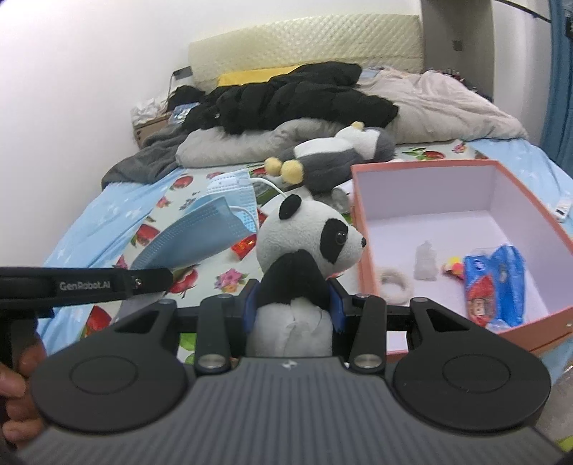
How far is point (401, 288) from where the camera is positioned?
35.5 centimetres

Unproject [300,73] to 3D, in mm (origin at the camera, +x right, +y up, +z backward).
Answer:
(40, 599, -964)

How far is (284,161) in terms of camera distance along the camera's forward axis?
60.7 cm

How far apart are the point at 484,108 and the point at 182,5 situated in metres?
2.250

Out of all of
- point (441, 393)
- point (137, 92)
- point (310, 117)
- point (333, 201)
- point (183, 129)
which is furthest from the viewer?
point (137, 92)

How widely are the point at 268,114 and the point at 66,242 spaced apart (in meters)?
0.804

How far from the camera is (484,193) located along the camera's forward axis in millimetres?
438

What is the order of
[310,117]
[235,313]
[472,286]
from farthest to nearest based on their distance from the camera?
[310,117]
[472,286]
[235,313]

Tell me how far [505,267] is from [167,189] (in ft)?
2.815

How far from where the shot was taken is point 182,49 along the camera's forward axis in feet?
5.732

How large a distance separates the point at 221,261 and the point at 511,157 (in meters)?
0.891

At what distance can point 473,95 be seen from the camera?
93.3cm

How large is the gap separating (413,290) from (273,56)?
6.402 ft

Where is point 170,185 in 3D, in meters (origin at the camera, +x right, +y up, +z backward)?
(-0.385, 0.112, -0.787)

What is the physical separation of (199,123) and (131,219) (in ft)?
1.794

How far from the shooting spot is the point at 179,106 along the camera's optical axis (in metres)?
1.707

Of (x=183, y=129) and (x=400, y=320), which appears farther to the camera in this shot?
(x=183, y=129)

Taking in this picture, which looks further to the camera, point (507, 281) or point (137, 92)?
point (137, 92)

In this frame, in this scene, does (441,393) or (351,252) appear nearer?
(441,393)

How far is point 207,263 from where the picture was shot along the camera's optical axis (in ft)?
1.601

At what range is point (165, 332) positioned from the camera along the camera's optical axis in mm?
66

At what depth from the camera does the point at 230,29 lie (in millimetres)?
1679

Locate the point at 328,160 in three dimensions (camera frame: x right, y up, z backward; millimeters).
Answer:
(80, 124, -537)
